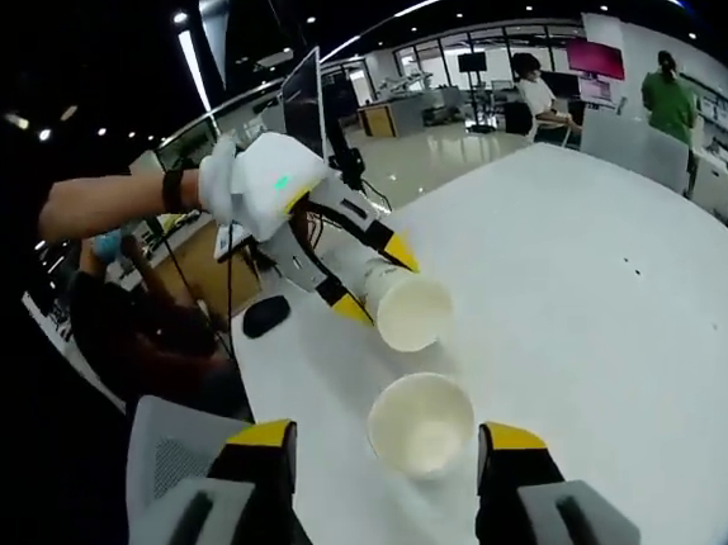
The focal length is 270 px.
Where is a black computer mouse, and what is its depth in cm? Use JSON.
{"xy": [266, 312], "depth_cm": 43.6}
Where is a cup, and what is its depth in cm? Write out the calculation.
Position in the image: (407, 306)
Endpoints: (388, 343), (415, 274)
Size in the image = sqrt((415 - 388)**2 + (343 - 274)**2) = 74 px
True size ~ 6.1 cm
Distance from the camera = focal length * true size / size in the image = 270 * 6.1 / 74 = 22.3 cm
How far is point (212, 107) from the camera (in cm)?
350.8
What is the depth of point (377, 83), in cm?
448.1
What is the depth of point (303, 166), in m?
0.15
